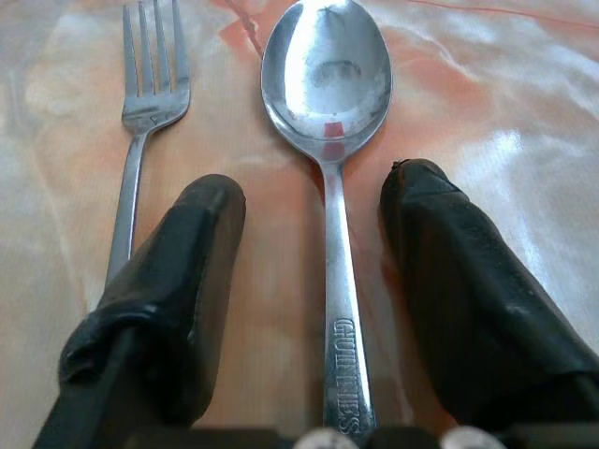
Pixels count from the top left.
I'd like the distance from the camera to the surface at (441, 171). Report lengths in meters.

Its depth is about 0.100 meters.

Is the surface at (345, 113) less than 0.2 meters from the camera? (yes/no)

yes

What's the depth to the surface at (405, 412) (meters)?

Somewhere near 0.077 meters.

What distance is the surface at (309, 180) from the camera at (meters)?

It's 0.110 meters away.

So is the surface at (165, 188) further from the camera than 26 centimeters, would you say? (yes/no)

no

